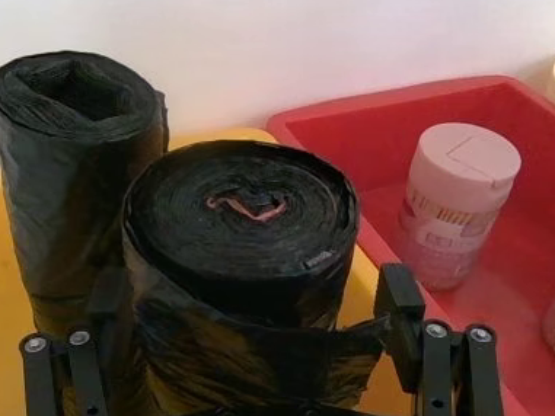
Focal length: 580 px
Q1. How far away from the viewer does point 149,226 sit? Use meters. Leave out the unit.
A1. 0.134

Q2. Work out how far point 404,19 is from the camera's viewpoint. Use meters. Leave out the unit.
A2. 0.338

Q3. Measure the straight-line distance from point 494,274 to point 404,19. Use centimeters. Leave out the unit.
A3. 16.3

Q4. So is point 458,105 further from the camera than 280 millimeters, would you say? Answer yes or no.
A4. yes

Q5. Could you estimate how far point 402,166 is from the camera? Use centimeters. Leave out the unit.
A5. 39.4

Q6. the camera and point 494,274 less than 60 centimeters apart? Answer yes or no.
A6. yes

